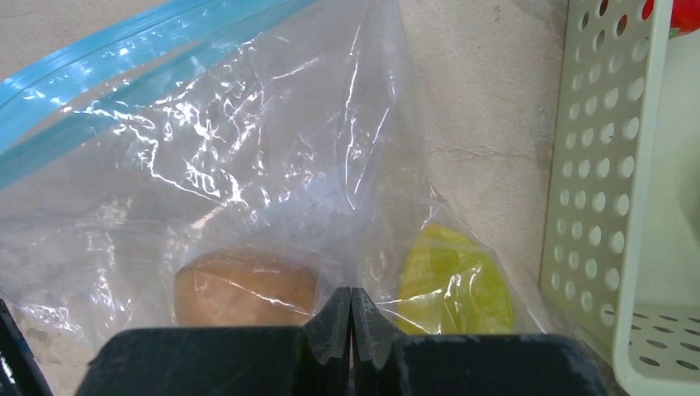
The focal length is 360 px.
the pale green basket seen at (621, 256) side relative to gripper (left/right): right
